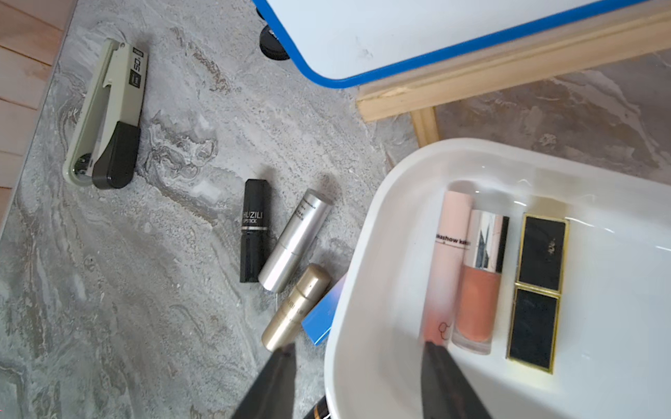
In camera coordinates, the spot at column 278, row 351 has a depth of 3.7 inches.
The distance from the camera to the spot at column 239, row 357 is 12.1 inches.
Seen from the camera, the spot at column 374, row 105 lies at a depth of 6.7 inches.
The vector from the spot at column 39, row 156 to the spot at column 349, row 293 has a length of 19.7 inches.
Of the spot at column 658, row 298 and the spot at column 39, row 156, the shallower in depth is the spot at column 658, row 298.
The image puts the spot at column 324, row 13 at a depth of 5.9 inches.
Relative to the camera, the spot at column 349, row 293 sits at a depth of 7.4 inches.
Taking depth into account, the spot at column 278, row 351 and the spot at column 374, row 105 are 4.6 inches apart.
